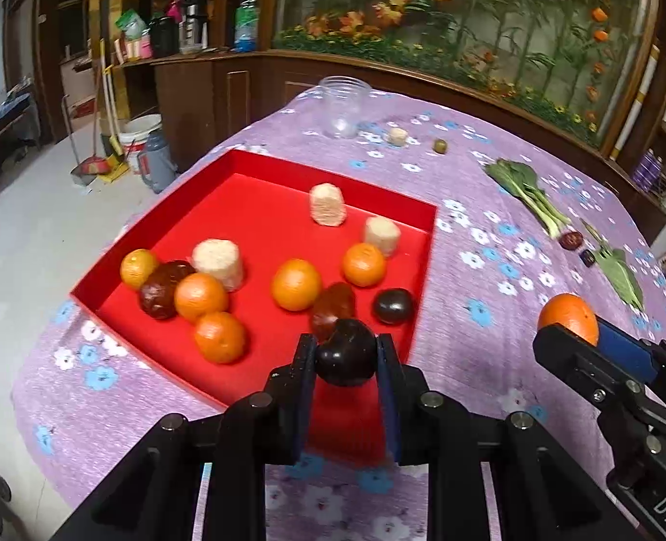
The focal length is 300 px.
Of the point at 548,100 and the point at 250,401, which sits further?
the point at 548,100

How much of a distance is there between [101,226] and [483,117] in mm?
2026

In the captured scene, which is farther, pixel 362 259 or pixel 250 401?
pixel 362 259

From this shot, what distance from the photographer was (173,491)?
46mm

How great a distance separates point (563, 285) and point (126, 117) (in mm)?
2291

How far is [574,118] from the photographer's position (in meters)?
0.945

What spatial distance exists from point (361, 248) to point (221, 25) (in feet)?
5.156

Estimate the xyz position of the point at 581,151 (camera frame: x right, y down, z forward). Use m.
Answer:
(1.217, -0.585, 0.990)

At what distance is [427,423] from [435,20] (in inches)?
57.66

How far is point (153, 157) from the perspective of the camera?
1.310m

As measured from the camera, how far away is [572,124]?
37.85 inches

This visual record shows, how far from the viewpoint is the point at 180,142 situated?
144.0 cm

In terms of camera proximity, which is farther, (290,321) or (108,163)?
(108,163)

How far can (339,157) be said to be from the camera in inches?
15.02

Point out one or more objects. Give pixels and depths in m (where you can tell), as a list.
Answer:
- red tray [249, 165]: 0.313 m
- small green fruit [440, 146]: 0.432 m
- clear plastic cup [344, 105]

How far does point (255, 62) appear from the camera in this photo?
1.156 metres

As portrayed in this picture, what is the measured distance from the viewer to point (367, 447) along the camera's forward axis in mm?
155

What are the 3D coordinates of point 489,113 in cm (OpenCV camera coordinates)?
(69.3, -70.2, 106.4)
